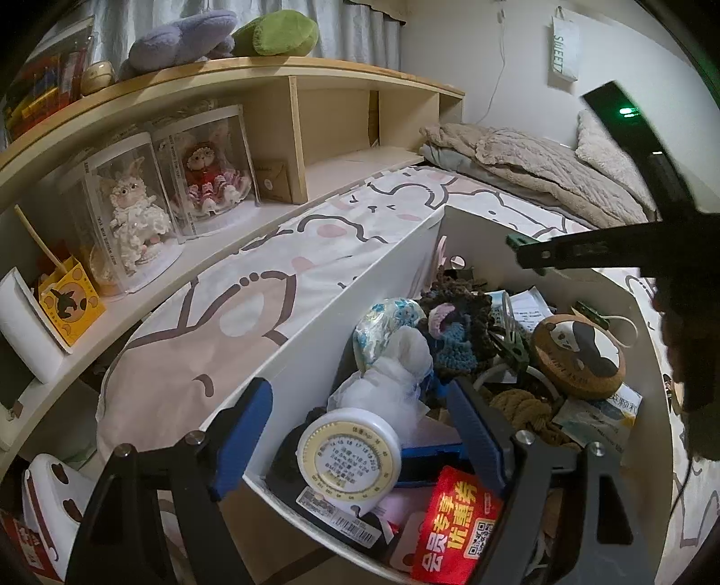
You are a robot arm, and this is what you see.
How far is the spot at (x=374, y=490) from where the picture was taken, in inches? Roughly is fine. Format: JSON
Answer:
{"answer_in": 4}
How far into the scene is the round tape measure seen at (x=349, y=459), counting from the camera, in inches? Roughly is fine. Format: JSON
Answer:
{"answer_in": 5}
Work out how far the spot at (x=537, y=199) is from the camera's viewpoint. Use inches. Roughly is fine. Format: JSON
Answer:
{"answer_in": 26}
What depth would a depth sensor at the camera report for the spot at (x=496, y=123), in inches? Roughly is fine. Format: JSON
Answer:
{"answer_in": 36}
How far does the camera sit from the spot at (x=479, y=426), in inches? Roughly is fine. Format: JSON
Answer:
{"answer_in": 3}
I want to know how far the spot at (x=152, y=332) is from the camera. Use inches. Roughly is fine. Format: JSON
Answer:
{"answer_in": 10}
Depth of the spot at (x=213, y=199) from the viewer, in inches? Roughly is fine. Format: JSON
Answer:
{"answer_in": 16}
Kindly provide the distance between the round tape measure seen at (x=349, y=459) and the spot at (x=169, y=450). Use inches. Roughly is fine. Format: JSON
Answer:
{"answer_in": 3}
